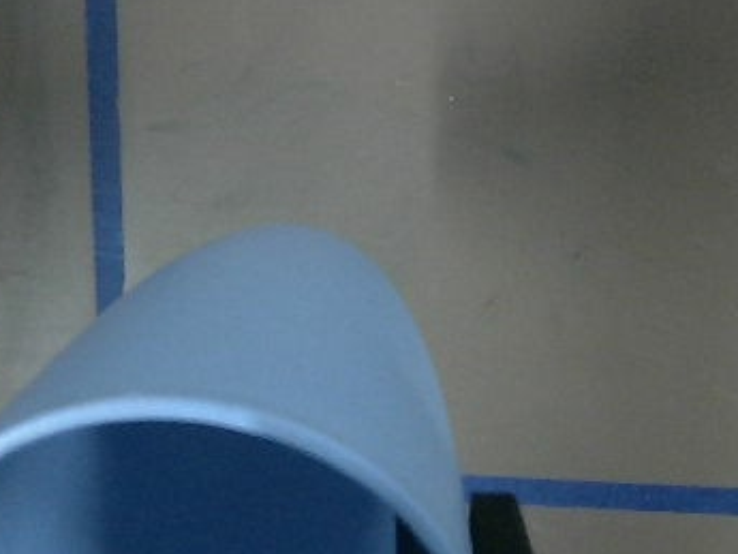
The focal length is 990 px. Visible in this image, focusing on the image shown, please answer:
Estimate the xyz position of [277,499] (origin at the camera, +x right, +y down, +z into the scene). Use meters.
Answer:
(-0.019, 0.045, 0.205)

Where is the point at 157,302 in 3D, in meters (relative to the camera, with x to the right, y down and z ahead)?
(-0.033, 0.004, 0.157)

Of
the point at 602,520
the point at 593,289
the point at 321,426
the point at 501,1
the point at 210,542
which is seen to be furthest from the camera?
the point at 602,520

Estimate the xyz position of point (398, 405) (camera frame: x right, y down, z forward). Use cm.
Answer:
(0.4, 1.8, 14.5)

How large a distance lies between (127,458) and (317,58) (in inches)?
6.05

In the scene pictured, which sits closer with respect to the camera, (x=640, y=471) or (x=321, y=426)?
(x=321, y=426)

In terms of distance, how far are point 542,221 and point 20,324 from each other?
17.5 cm

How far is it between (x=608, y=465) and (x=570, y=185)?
96 millimetres

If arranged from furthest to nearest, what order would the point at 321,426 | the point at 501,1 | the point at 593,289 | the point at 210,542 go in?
the point at 593,289 → the point at 501,1 → the point at 210,542 → the point at 321,426

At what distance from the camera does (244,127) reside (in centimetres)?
30.9

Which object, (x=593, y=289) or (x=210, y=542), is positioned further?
(x=593, y=289)

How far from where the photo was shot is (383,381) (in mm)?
149

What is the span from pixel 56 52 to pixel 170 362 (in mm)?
207

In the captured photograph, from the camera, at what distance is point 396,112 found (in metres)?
0.304

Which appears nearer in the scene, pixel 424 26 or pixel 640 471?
pixel 424 26

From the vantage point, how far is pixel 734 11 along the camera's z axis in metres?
0.288

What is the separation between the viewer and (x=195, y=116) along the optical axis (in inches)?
12.18

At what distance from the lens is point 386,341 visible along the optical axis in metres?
0.170

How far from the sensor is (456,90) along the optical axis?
30.1cm

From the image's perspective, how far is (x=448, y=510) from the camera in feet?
0.446

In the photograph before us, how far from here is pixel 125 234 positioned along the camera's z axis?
322 mm

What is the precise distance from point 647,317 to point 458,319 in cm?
6.0
